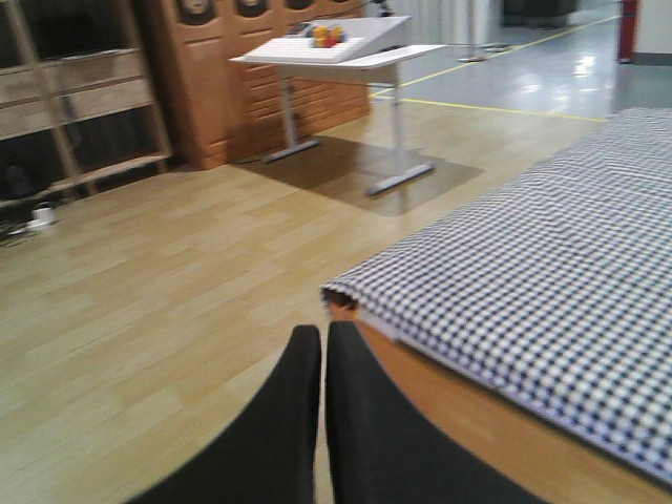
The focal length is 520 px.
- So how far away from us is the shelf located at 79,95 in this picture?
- Around 295.9 cm
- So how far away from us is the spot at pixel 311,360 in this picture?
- Around 9.7 cm
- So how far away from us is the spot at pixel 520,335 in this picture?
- Around 81.3 cm
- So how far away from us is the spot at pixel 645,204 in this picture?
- Around 114.2 cm
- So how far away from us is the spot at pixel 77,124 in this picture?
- Around 315.6 cm
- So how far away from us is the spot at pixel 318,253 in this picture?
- Around 218.2 cm
